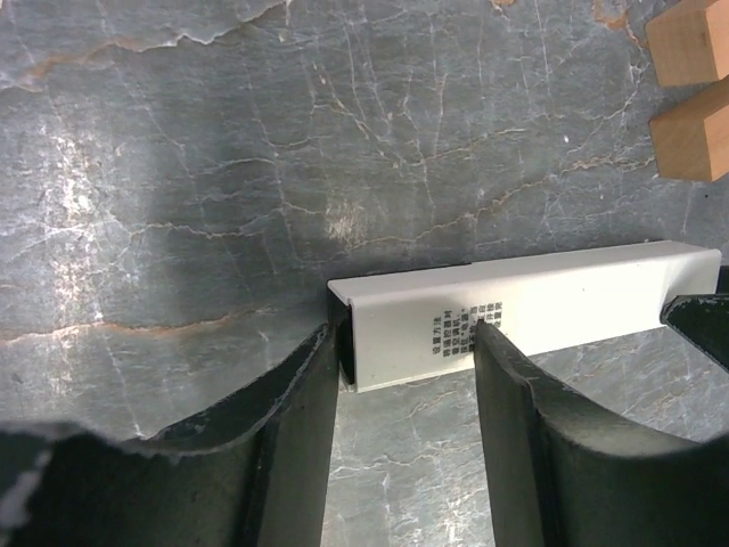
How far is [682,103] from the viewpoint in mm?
183

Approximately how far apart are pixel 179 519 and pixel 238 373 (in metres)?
0.10

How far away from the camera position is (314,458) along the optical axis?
0.10 meters

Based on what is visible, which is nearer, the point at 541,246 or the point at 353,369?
the point at 353,369

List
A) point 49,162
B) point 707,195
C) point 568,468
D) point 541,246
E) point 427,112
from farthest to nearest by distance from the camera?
1. point 707,195
2. point 541,246
3. point 427,112
4. point 49,162
5. point 568,468

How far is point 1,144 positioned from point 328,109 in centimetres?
7.9

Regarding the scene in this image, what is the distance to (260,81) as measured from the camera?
136 mm

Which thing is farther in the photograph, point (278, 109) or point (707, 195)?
point (707, 195)

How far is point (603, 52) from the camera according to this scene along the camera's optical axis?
0.551 ft

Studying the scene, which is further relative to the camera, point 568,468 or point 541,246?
point 541,246

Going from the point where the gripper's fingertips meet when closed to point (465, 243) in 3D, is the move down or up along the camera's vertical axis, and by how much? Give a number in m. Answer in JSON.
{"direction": "up", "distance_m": 0.030}

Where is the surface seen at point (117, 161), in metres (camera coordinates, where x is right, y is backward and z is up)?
(-0.062, -0.130, 0.028)

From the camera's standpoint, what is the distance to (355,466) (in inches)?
6.93

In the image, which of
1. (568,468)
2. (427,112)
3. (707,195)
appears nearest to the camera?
(568,468)

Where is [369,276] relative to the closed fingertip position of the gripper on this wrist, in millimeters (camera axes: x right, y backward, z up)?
(-11, -8, 19)

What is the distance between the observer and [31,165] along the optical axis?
0.12m

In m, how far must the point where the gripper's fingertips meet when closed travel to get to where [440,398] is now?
0.04

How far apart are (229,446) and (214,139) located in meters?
0.10

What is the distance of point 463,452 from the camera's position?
19.1 centimetres

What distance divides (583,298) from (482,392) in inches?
2.13

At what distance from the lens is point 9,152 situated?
0.404 feet

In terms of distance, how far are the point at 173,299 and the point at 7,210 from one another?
0.04m

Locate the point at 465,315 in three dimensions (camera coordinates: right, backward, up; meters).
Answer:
(0.030, -0.144, -0.012)

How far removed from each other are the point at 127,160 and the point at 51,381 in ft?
0.20

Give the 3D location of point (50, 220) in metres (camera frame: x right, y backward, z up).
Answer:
(-0.077, -0.129, 0.013)

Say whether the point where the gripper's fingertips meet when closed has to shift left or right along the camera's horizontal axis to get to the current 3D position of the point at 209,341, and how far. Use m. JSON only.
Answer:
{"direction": "left", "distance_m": 0.058}

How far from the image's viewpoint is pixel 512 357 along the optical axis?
111 mm
